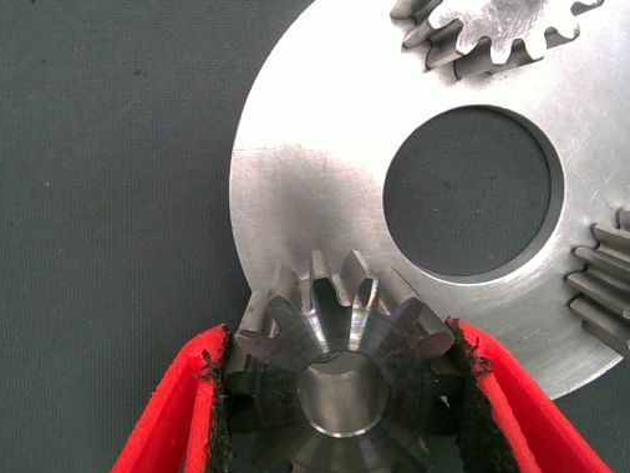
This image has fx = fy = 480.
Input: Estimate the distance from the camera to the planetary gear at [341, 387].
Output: About 8.9 cm.
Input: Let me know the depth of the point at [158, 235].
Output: About 14.2 cm.
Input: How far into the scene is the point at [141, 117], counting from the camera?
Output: About 13.6 cm.
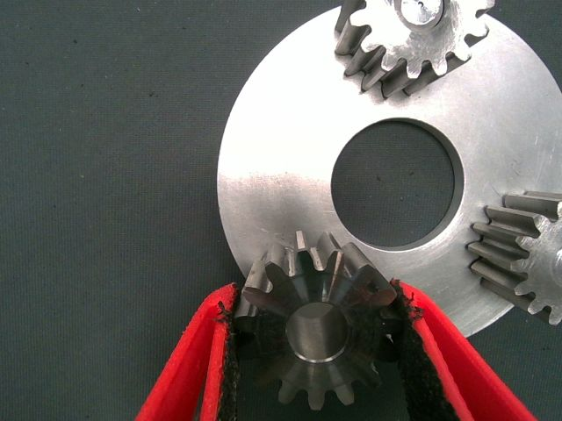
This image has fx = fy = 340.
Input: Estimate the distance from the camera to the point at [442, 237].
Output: About 13.1 cm.
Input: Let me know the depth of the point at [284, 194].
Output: About 13.1 cm.
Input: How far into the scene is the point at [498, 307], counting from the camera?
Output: About 13.6 cm.
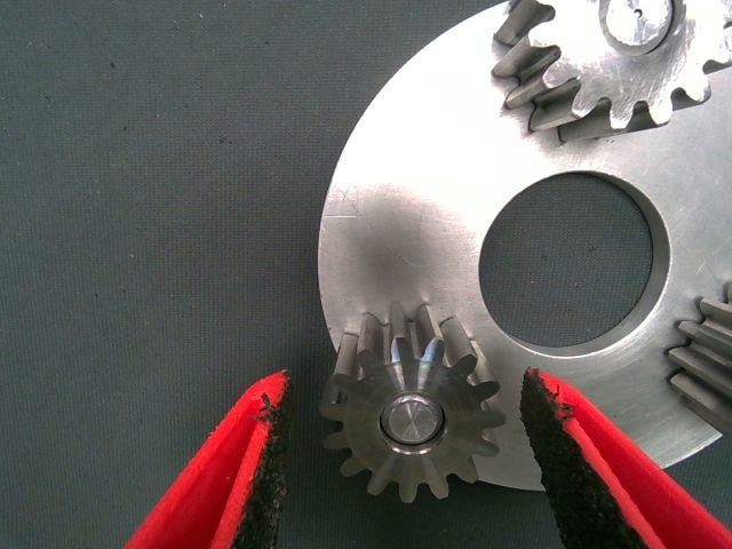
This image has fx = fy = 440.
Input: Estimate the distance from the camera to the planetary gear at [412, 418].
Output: About 9.9 cm.
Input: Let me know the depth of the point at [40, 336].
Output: About 13.2 cm.
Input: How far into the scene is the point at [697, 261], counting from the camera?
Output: About 11.7 cm.
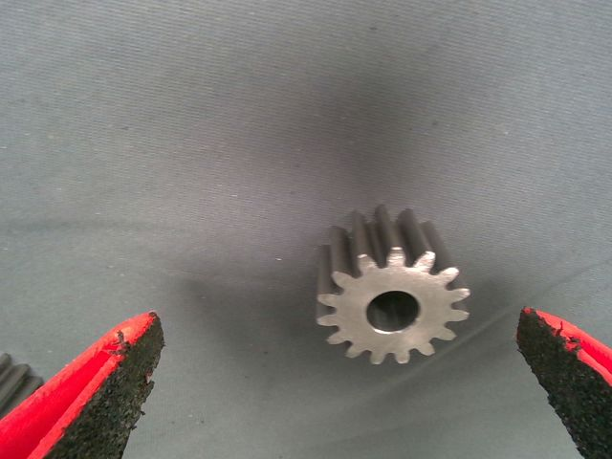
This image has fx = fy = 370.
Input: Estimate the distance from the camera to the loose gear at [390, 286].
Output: About 9.4 cm.
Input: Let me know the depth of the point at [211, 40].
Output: About 8.7 cm.
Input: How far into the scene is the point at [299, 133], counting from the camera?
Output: About 9.9 cm.
